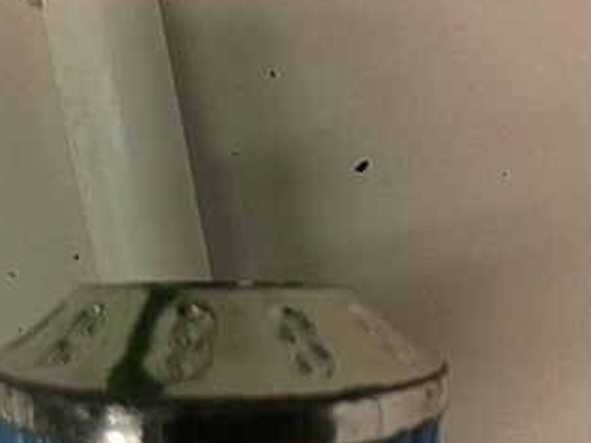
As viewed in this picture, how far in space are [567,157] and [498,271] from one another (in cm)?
5.5

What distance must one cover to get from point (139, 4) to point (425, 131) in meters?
0.10

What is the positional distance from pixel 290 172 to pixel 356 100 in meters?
0.03

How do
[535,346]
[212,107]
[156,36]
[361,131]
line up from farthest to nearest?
[535,346] → [361,131] → [212,107] → [156,36]

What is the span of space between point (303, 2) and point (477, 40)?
0.07m

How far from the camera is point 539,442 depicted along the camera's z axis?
9.73 inches

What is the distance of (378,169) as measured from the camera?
19.1 centimetres

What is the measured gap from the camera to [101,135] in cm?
13.1

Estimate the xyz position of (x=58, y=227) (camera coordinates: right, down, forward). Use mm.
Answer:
(-57, 1, 149)

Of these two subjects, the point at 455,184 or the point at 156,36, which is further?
the point at 455,184

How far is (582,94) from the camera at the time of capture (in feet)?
0.77

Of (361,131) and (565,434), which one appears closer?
(361,131)

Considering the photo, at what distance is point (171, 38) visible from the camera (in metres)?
0.16

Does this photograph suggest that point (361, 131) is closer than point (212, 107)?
No

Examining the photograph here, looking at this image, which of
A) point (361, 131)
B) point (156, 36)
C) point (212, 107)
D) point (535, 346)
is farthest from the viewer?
point (535, 346)

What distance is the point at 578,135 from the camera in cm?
23.5

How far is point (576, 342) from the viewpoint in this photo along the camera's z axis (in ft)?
0.82

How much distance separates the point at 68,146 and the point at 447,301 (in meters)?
0.13

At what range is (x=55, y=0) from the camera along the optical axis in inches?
4.85

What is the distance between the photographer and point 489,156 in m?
0.21

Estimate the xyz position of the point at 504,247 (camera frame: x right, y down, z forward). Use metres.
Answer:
(0.074, 0.008, 0.221)

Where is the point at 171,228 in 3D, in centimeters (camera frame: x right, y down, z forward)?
(-2.7, 0.2, 14.0)

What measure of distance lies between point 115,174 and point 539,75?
161 mm
